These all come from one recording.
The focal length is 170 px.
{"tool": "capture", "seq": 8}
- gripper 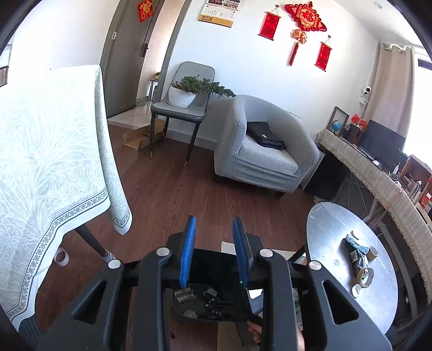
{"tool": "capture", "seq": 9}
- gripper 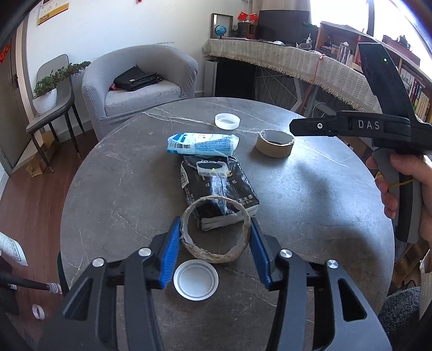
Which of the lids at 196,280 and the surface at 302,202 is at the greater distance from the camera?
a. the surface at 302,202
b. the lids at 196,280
a
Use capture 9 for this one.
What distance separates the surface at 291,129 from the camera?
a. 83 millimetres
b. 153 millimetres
b
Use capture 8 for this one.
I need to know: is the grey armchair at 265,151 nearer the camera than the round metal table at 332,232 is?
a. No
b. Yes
a
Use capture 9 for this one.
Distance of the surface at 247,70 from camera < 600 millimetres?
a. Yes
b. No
b
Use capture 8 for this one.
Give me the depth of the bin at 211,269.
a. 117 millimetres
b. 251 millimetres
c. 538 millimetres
c
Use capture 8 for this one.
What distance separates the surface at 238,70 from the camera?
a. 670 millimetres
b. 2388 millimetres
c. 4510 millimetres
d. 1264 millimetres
d
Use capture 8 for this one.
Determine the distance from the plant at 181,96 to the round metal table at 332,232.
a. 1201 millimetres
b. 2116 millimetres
a
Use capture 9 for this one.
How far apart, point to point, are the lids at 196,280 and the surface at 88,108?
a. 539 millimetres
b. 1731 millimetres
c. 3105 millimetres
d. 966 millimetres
d
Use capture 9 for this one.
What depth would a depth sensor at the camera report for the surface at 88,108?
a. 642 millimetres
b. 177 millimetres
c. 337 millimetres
a
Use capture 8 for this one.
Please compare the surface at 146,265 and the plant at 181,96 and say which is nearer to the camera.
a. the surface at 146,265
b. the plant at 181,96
a
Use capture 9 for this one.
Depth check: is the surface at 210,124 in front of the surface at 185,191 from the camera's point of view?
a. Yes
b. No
b
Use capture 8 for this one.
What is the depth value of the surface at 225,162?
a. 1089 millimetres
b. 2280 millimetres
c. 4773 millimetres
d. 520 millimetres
a
